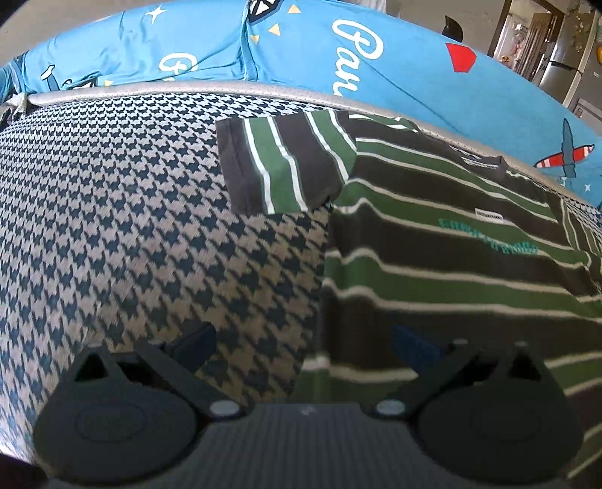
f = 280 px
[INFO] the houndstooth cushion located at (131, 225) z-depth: 20.4 centimetres
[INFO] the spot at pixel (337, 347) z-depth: 15.6 centimetres
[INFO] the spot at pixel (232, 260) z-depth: 19.8 centimetres
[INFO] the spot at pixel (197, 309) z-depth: 17.0 centimetres
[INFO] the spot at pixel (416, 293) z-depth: 19.6 centimetres
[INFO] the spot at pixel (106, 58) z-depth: 33.0 centimetres
